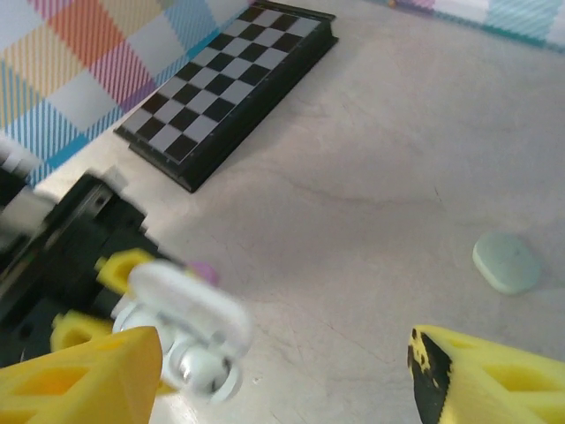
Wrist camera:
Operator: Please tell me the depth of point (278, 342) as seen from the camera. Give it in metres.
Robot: 0.360
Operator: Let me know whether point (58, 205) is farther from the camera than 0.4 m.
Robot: No.
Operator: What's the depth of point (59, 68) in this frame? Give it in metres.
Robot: 0.581
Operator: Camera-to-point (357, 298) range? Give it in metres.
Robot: 0.360
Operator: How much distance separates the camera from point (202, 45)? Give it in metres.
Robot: 0.722
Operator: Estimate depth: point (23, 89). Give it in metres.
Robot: 0.566
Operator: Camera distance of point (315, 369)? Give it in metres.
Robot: 0.337
